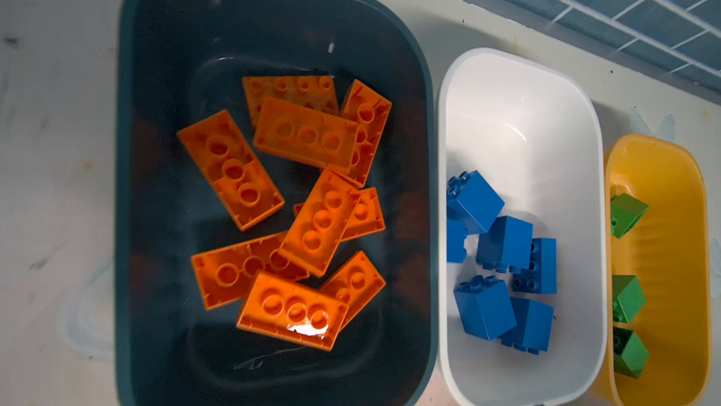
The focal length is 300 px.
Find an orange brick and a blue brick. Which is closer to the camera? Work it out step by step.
Orange brick: pixel (231, 167), depth ≈ 18.9 cm
Blue brick: pixel (483, 301), depth ≈ 24.2 cm
Compare the depths: 18.9 < 24.2
Closer: orange brick
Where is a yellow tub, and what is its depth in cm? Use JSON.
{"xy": [651, 169], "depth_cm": 32.1}
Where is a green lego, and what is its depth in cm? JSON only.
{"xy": [627, 207], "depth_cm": 33.2}
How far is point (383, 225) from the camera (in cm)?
23.1
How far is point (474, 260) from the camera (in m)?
0.278
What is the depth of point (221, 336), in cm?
20.0
